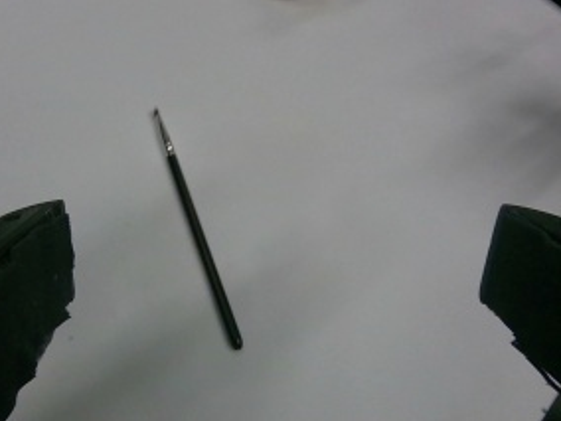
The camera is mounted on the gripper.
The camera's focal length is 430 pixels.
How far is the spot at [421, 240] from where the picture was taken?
Around 277 mm.
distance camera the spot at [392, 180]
293 mm or so.
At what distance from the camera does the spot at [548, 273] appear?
Close to 79 mm.
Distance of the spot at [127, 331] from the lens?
It's 191 mm away.
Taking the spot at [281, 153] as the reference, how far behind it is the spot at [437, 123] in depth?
The spot at [437, 123] is farther by 65 mm.
